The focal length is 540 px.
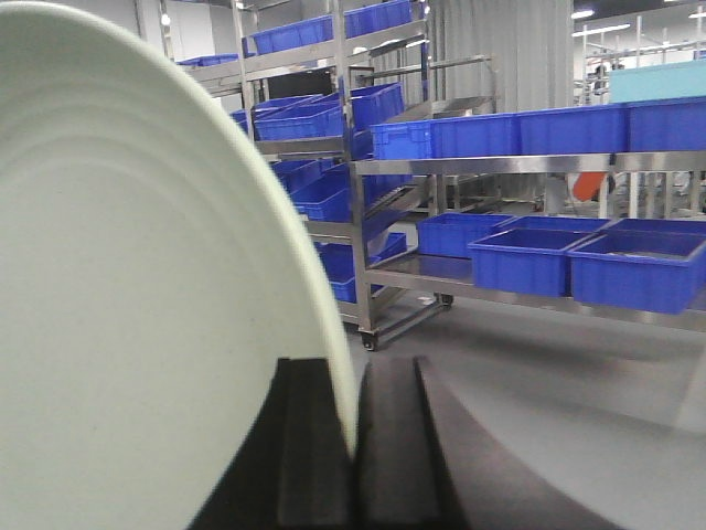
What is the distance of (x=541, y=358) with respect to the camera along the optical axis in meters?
2.272

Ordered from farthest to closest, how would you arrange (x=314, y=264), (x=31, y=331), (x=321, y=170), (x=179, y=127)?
1. (x=321, y=170)
2. (x=31, y=331)
3. (x=179, y=127)
4. (x=314, y=264)

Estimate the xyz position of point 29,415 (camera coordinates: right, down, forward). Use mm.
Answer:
(-107, 56, 183)

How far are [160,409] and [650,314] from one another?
6.101 ft

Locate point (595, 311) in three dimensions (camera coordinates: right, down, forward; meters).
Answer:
(0.795, 0.214, 1.832)

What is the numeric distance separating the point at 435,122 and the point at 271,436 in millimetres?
2160

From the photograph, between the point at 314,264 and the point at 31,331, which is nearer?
the point at 314,264

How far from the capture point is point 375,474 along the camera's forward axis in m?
0.080

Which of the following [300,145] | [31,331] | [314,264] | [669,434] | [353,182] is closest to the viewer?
[314,264]

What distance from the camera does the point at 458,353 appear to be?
7.789 ft

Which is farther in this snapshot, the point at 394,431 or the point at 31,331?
the point at 31,331

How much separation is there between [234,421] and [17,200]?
0.103 m

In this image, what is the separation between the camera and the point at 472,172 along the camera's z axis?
2057mm

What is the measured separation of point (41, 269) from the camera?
6.95 inches

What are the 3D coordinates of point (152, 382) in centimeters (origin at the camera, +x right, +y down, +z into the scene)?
(-5.9, 4.0, 16.2)

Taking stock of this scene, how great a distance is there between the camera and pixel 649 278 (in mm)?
1713

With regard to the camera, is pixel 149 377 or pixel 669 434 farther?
pixel 669 434

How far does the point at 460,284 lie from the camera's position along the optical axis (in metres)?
2.119

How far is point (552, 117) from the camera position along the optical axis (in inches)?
75.07

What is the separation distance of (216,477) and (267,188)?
0.267 feet

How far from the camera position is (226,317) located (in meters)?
0.149

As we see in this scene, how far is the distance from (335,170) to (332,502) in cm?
291.7

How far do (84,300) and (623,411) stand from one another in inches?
80.13
